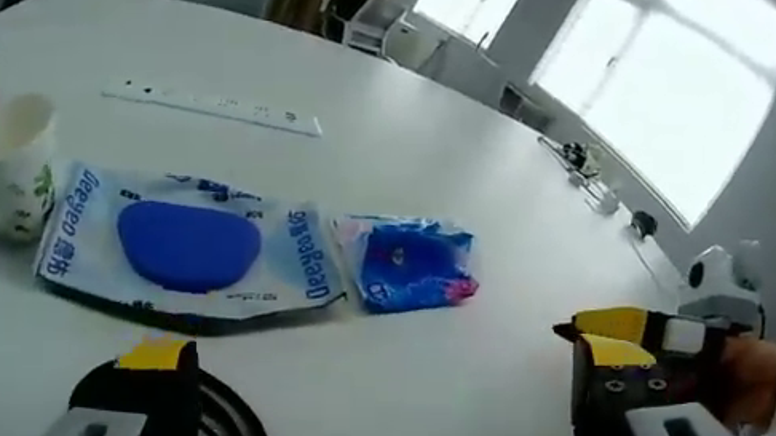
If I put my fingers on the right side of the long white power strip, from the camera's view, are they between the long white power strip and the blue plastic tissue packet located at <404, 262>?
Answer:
yes
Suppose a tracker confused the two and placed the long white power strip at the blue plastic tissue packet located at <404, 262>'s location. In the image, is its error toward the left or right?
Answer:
right
